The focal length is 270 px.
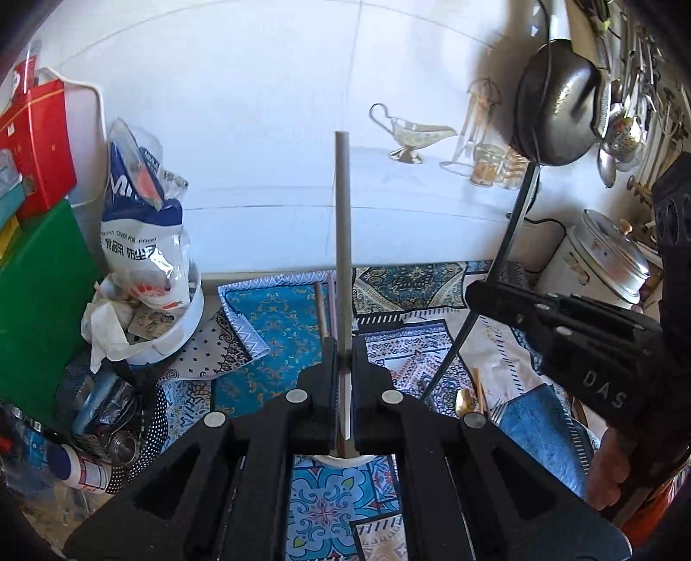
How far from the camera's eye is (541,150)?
287 mm

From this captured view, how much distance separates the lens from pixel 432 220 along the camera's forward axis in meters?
0.427

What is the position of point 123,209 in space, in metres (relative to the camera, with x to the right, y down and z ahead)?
(-0.231, -0.072, 0.197)

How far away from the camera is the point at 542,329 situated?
87 millimetres

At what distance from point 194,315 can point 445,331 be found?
1.369 feet

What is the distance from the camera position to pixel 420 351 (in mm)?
419

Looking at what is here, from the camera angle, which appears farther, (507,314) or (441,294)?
(441,294)

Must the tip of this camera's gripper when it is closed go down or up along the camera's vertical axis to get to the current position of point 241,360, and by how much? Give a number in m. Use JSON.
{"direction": "down", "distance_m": 0.090}

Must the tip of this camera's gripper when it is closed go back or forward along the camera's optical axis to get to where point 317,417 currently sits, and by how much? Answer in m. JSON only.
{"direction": "back", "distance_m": 0.057}

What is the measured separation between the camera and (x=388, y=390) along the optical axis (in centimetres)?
8.4

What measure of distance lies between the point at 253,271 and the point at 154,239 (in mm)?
211

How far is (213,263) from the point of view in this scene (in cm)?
40.8

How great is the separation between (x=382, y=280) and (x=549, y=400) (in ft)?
1.346

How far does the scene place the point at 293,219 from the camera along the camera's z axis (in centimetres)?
38.4

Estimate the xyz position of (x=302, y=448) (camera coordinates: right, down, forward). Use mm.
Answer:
(-13, 50, 66)

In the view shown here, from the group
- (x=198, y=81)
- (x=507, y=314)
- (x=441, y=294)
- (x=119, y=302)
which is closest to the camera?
(x=507, y=314)

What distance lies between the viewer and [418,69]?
25.0 cm

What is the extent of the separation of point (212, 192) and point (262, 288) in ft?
0.601

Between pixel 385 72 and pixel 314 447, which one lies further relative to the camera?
pixel 385 72

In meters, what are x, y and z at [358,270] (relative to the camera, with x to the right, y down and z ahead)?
(0.021, -0.013, 0.456)

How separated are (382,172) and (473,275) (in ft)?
1.032

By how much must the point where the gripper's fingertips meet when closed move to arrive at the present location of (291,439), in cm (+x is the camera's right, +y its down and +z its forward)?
(-1.6, 1.2, -6.5)

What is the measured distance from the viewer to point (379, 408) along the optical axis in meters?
0.075

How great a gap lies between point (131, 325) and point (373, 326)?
394mm

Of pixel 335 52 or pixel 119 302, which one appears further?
pixel 119 302

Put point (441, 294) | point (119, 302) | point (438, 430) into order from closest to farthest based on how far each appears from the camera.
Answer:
point (438, 430) < point (119, 302) < point (441, 294)

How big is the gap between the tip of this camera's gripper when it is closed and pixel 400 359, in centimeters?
30.7
